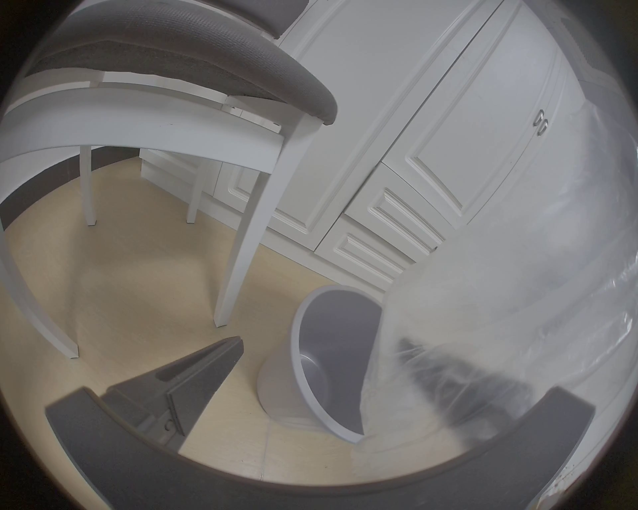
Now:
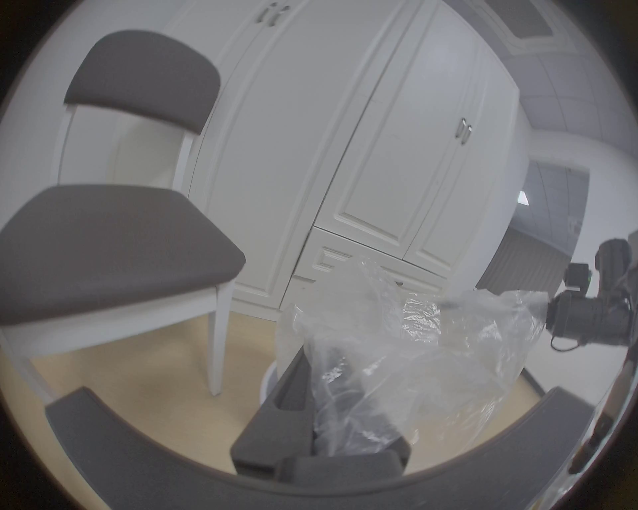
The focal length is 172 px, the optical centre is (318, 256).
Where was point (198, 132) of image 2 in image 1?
[278, 35]
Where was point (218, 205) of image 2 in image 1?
hidden
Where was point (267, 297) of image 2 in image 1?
[305, 235]
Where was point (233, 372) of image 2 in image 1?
[248, 306]
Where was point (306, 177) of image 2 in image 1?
[385, 107]
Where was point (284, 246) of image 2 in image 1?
[342, 176]
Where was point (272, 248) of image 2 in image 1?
[328, 176]
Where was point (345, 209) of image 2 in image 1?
[418, 153]
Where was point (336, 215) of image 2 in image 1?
[407, 158]
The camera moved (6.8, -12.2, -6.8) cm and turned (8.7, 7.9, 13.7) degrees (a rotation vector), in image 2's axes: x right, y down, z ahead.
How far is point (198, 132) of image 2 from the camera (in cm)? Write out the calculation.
In image 1: (278, 35)
Lens distortion: too large to triangulate
Depth ≈ 32.9 cm
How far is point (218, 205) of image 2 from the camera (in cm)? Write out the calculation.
In image 1: hidden, so can't triangulate
Depth ≈ 46.3 cm
